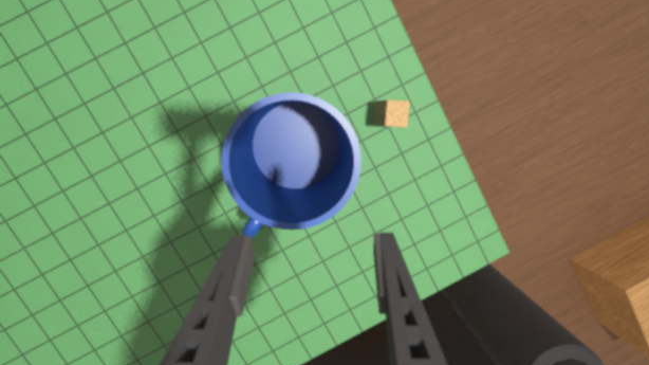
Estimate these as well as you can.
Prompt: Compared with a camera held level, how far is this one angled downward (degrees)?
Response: 79°

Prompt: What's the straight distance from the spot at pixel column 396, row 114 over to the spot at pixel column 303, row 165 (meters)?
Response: 0.102m

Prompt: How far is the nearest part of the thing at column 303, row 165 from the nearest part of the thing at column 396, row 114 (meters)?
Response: 0.031m

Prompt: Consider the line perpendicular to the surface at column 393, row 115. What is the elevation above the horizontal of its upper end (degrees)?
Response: 90°

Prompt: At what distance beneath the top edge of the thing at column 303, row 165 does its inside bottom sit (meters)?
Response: 0.109m

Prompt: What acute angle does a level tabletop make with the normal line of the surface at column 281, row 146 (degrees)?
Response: 90°

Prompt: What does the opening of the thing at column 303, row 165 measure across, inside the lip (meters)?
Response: 0.081m

